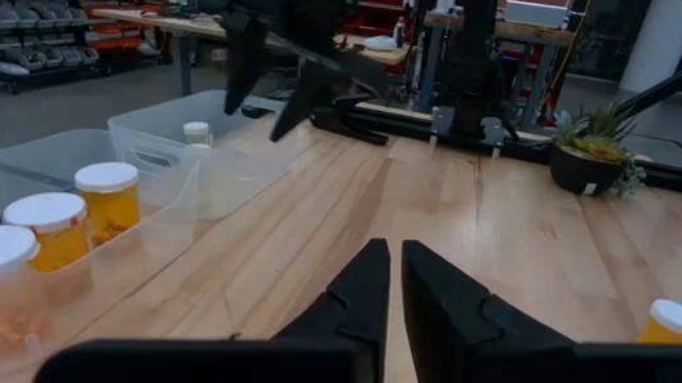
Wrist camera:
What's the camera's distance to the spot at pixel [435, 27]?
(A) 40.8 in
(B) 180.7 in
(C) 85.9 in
(C) 85.9 in
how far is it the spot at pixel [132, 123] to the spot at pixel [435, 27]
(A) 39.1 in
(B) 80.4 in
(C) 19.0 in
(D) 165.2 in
(B) 80.4 in
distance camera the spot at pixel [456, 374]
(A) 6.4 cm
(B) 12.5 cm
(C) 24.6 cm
(A) 6.4 cm
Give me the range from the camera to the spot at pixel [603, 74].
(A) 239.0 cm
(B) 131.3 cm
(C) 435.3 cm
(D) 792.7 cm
(C) 435.3 cm
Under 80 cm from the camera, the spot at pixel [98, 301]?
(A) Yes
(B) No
(A) Yes
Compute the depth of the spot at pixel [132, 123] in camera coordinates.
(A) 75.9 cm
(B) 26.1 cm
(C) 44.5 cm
(C) 44.5 cm
